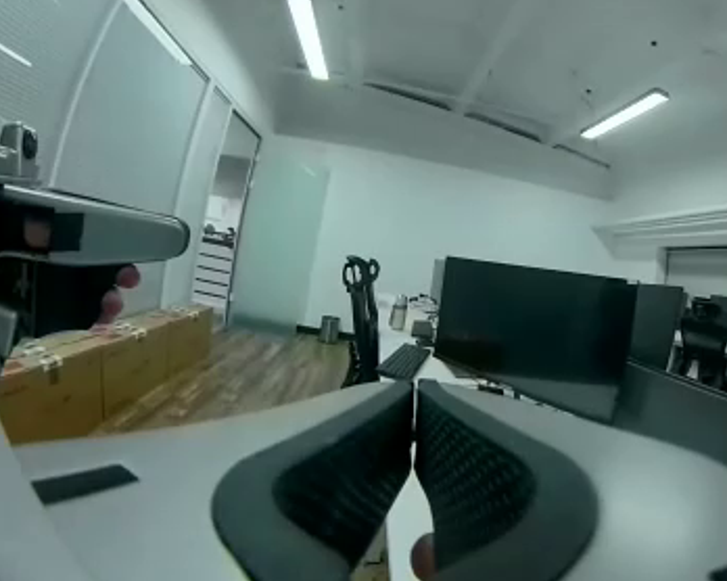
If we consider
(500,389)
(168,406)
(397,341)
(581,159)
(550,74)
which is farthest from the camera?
(581,159)

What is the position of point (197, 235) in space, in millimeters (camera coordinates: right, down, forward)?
(-1574, -472, 2859)

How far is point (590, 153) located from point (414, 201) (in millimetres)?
2899

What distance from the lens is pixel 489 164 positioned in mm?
3799

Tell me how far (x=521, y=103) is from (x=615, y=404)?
157.87 inches

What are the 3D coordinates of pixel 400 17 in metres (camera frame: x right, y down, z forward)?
(0.267, -2.730, 2.444)

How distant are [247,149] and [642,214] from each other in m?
5.165

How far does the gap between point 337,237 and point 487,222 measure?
196.3 cm

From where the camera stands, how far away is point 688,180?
87.33 inches

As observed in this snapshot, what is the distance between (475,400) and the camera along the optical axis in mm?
95

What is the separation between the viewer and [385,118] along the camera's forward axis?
382.1cm

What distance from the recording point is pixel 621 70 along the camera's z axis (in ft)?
6.451

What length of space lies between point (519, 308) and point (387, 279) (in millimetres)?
3107

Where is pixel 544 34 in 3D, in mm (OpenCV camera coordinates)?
(1616, -2347, 1994)

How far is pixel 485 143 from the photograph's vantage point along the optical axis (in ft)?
12.457

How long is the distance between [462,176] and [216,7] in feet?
11.102

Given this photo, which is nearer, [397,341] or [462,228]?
[397,341]

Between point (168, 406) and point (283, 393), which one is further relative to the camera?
point (283, 393)

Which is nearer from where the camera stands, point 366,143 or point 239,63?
point 239,63

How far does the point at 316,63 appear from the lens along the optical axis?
2554 mm

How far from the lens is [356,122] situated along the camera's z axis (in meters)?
3.832

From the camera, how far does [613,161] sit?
11.576ft

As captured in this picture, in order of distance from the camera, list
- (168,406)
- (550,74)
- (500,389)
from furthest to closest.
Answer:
(550,74) > (168,406) > (500,389)
